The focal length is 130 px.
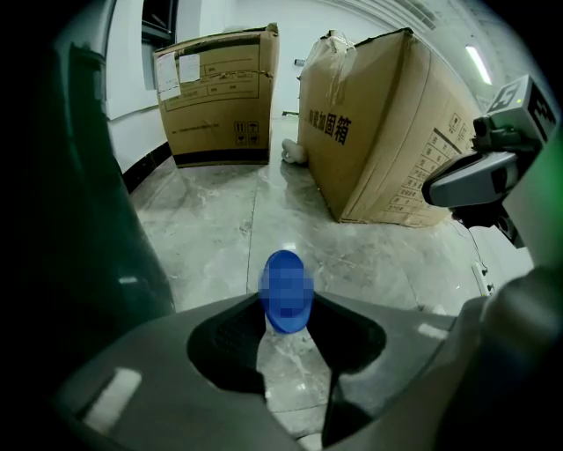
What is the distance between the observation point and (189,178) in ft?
1.472

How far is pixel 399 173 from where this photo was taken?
22.2cm

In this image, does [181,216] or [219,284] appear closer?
[219,284]

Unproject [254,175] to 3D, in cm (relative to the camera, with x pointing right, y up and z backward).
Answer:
(-10.3, 19.7, -47.8)

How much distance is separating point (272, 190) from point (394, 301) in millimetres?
453

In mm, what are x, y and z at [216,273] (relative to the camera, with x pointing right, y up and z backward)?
(-128, -90, -238)

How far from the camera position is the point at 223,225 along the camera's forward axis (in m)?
0.316

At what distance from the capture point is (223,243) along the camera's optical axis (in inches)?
11.14

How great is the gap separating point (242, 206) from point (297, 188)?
0.198 meters

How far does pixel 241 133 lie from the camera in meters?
0.435

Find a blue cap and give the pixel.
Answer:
(287, 291)

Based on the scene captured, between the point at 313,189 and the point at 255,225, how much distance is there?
0.819ft

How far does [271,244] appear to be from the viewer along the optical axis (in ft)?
0.966

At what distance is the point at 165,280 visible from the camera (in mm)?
200

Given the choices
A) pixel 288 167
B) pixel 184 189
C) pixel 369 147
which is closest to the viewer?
pixel 369 147

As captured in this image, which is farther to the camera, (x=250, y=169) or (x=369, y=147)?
(x=250, y=169)

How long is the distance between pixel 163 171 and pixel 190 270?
1.949 ft

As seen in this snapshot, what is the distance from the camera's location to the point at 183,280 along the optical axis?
0.218 meters
